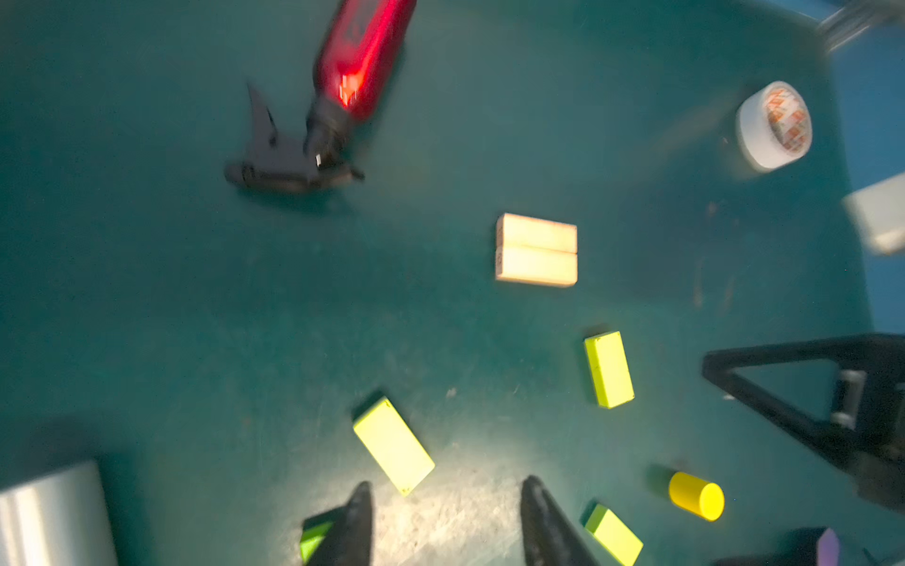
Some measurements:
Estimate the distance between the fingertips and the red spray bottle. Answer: 213mm
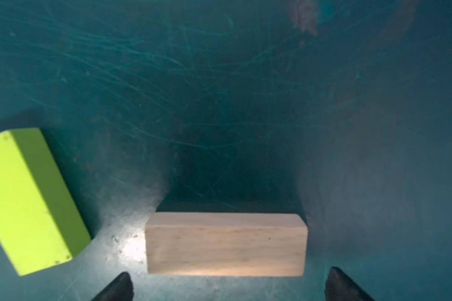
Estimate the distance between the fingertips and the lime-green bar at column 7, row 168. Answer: 105mm
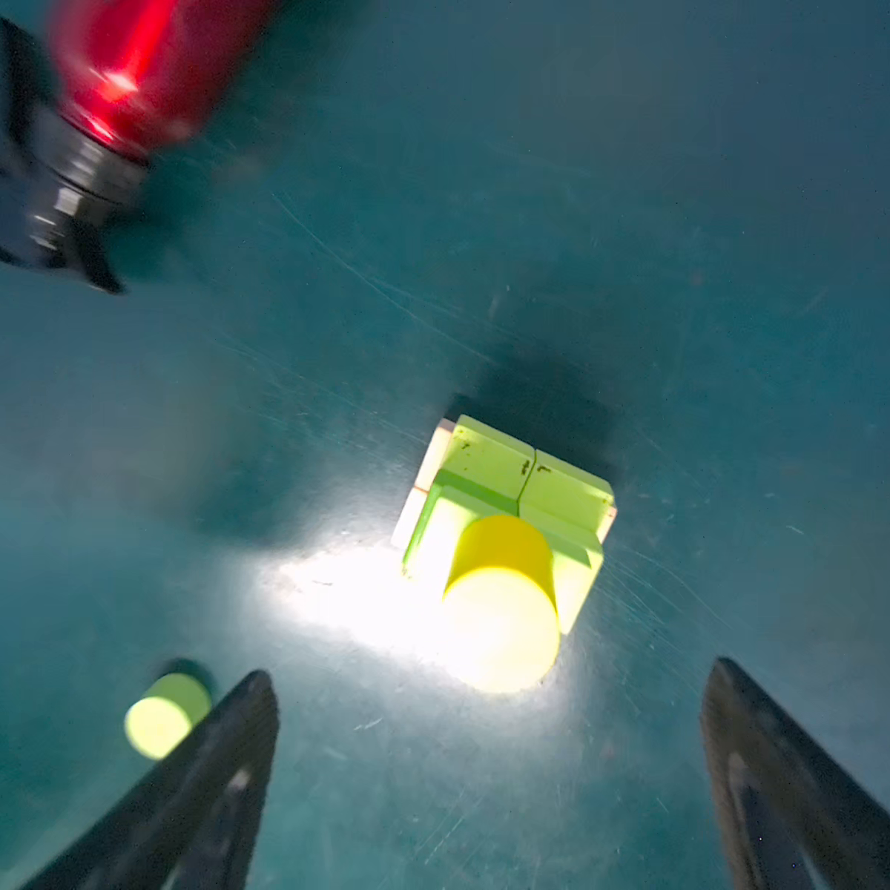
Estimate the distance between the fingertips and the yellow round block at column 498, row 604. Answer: 27mm
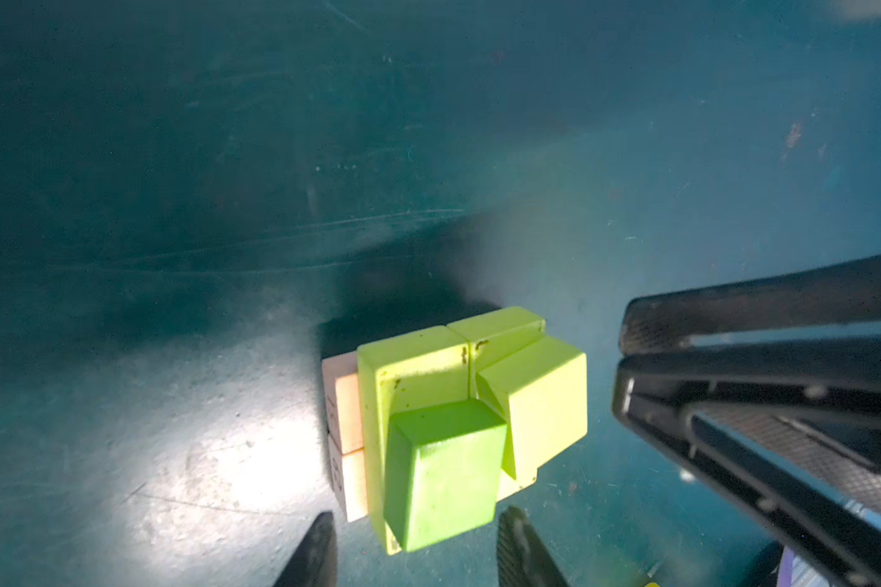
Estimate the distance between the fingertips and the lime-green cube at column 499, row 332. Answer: 58mm
